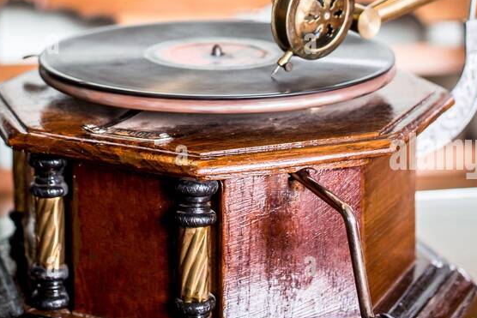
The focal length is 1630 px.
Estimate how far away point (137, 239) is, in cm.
109.4
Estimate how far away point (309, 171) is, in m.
1.068
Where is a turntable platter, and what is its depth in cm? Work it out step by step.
Location: (208, 69)
Edge pixels: (39, 64), (392, 74)
Size in pixels = √((392 - 39)² + (74 - 64)²) = 353 px
Physical size ≈ 26.2 cm
Depth = focal length · physical size / size in pixels = 1630 · 26.2 / 353 = 121.0 cm
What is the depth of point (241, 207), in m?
1.075
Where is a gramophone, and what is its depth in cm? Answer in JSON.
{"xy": [204, 120], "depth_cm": 111.1}
